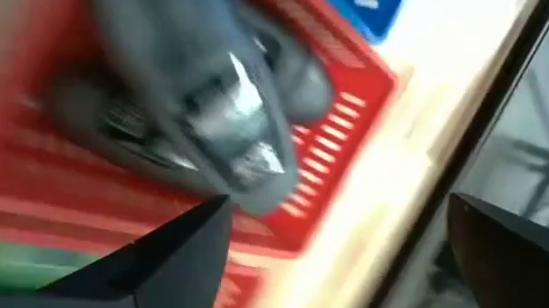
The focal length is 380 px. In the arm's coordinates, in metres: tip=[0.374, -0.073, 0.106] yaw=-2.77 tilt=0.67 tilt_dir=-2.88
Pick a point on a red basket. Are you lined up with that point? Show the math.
Red basket: at (337, 128)
Where the gripper would land if lowered straight down: (256, 155)
Gap right in the image ≈ 0.069 m
Gap up in the image ≈ -0.013 m (as if seen from straight overhead; perspective puts the point's pixel above the landing spot)
Image right, in the arm's axes = (cos(yaw), sin(yaw)) = (cos(-2.77), sin(-2.77)) = (-0.932, -0.363)
Image up, in the arm's axes = (-sin(yaw), cos(yaw)) = (0.363, -0.932)
Move = gap right × image right + gap up × image up = 0.069 × (-0.932, -0.363) + (-0.013) × (0.363, -0.932) = (-0.069, -0.013) m
New position = tip + move = (0.374, -0.073) + (-0.069, -0.013) = (0.305, -0.086) m
Distance to move = √((-0.069)² + (-0.013)²) = 0.070 m
Lined up (within 0.02 m)? 0.070 ≥ 0.02, so no
